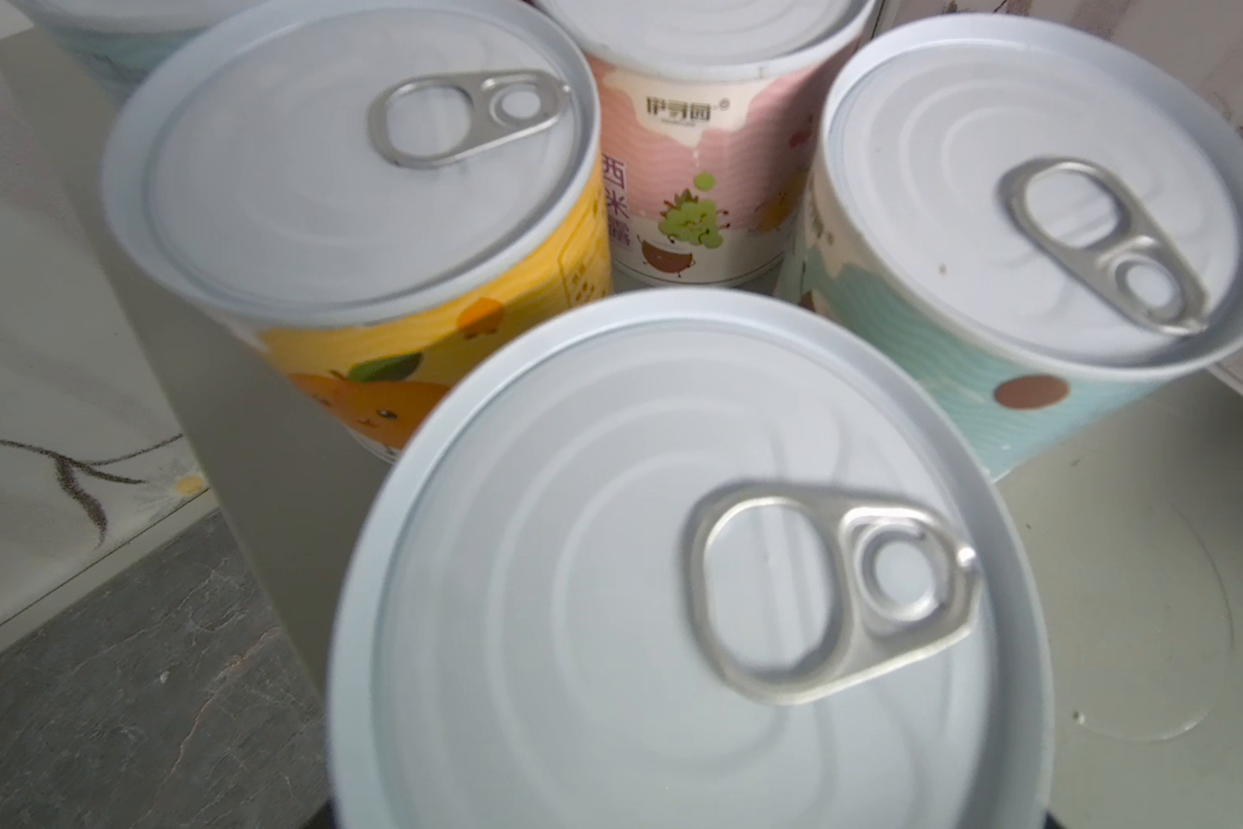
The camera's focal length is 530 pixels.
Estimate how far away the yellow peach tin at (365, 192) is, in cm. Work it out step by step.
Physical size ≈ 7.2 cm
Edges: (209, 313), (567, 39)
Size in the image = √((567 − 209)² + (313 − 39)²) = 451 px
Distance = focal length × physical size ÷ size in the image = 530 × 7.2 ÷ 451 = 8.5 cm
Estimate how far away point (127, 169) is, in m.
0.080
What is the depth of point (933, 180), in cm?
8.9
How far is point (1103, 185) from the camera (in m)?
0.090
